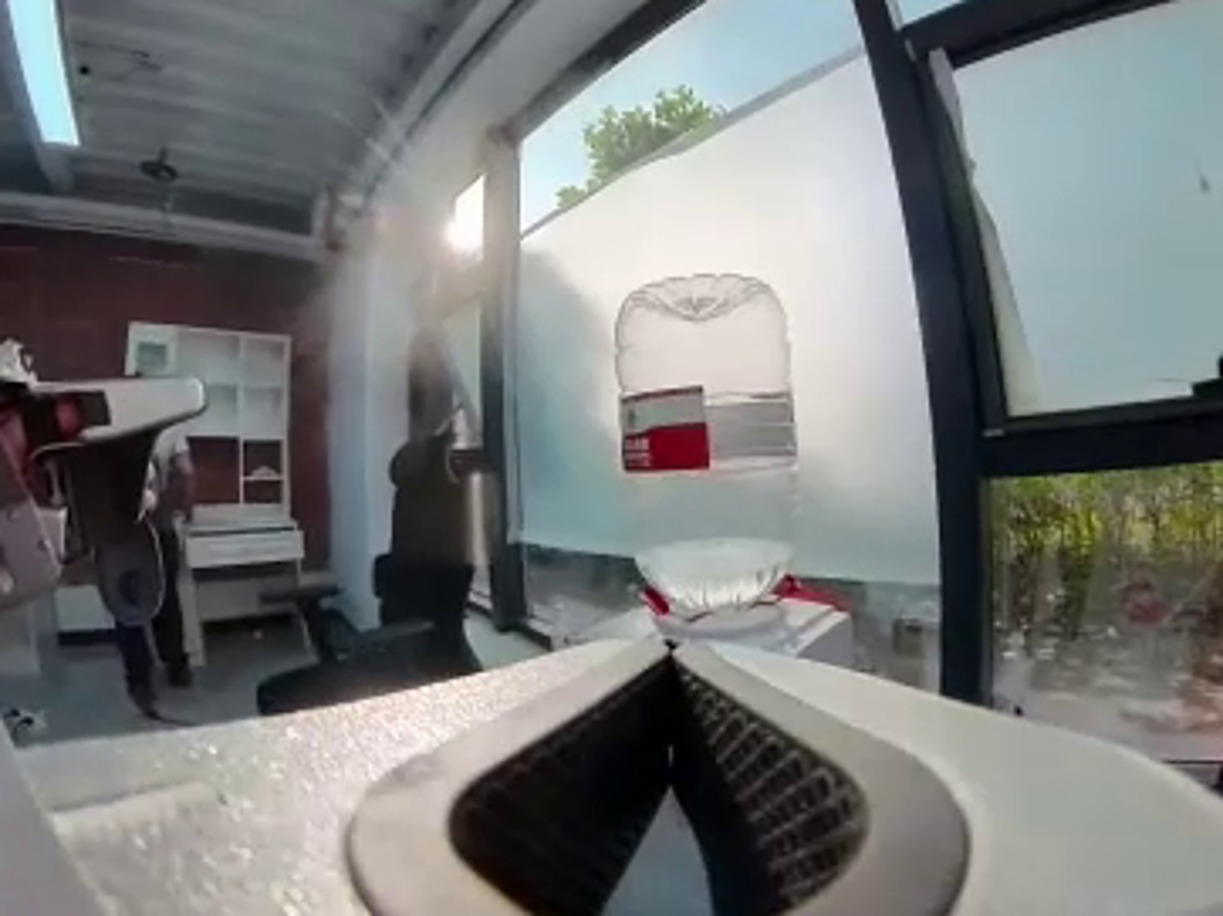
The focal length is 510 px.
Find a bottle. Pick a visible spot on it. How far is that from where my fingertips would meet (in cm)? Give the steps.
Where the fingertips would meet: pixel (650, 629), depth ≈ 10.7 cm
Bottle: pixel (701, 346), depth ≈ 60.9 cm
Forward = object depth - fingertip depth = 60.9 - 10.7 = 50.2 cm
Right of the fingertips ≈ 3.0 cm
Down from the fingertips ≈ -10.5 cm
Distance = sqrt(forward^2 + right^2 + down^2) = sqrt(50.2^2 + 3.0^2 + (-10.5)^2) = 51.4 cm
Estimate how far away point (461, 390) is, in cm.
241.2
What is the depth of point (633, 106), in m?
1.591
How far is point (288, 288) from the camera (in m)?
2.933
